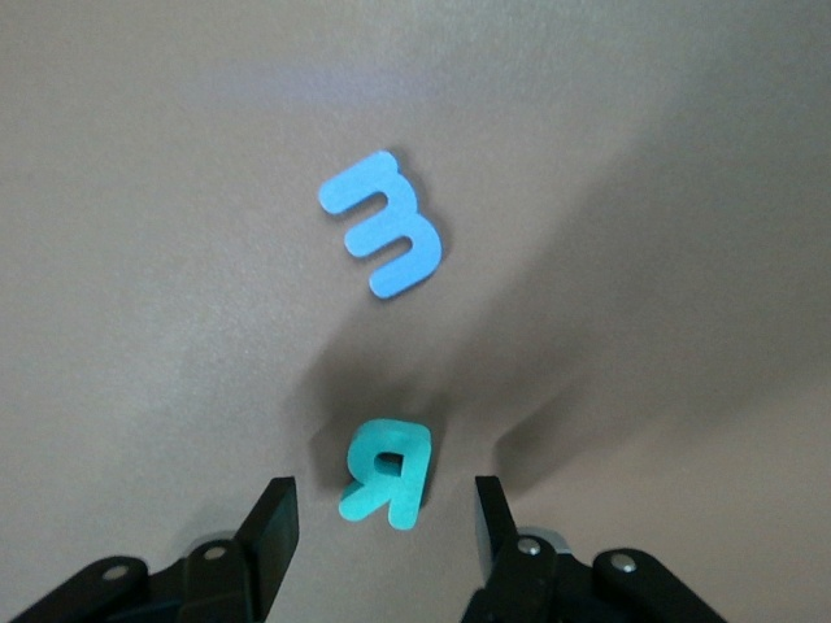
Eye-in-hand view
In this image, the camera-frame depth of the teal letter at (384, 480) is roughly 16 cm.
